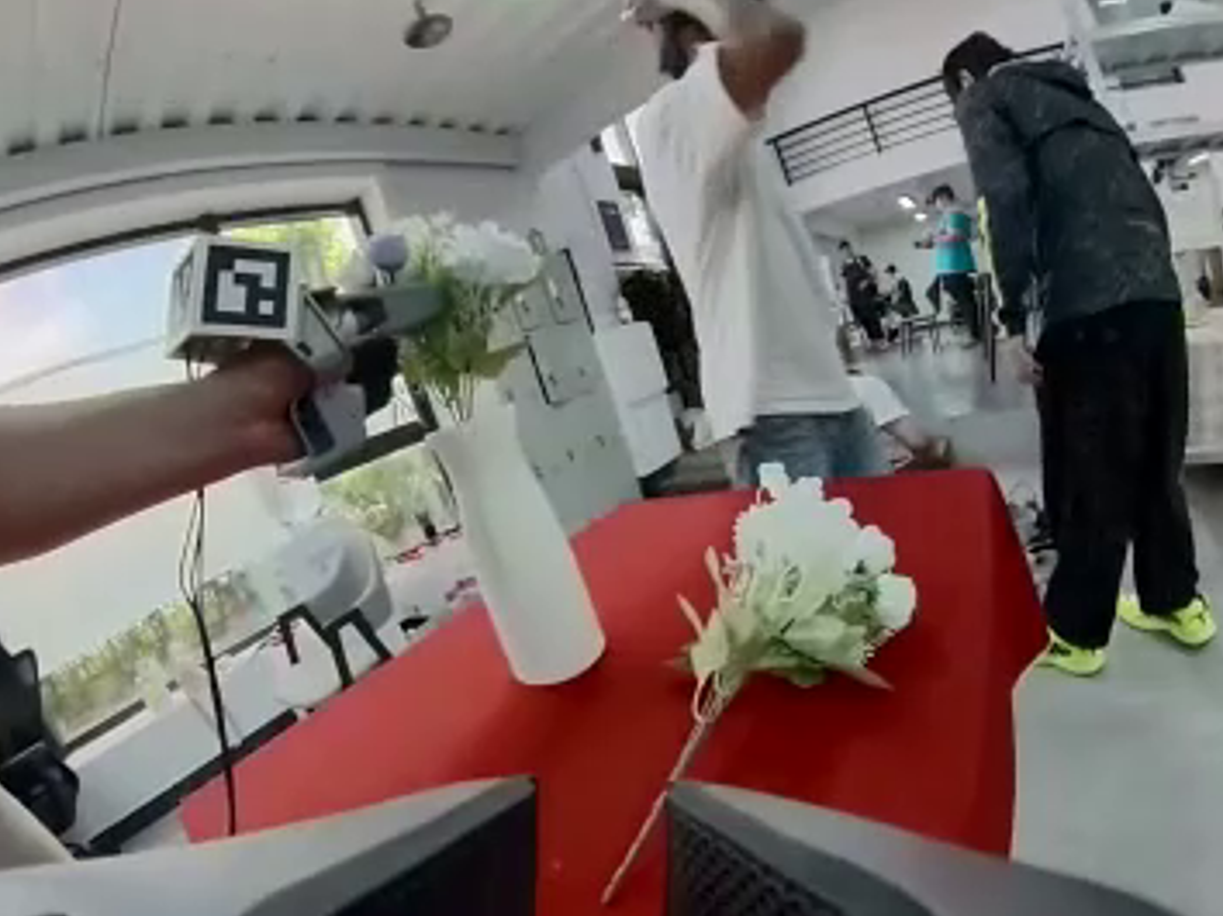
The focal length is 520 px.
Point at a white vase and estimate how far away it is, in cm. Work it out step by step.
Pixel: (523, 554)
Edge pixels: (473, 558), (556, 524)
Apparent span = √((556 - 473)² + (558 - 524)²) = 90 px
True span ≈ 7.5 cm
Distance from the camera = focal length × true span / apparent span = 520 × 7.5 / 90 = 43.3 cm
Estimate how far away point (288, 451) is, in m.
0.32
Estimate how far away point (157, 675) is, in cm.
203.7
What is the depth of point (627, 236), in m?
4.20
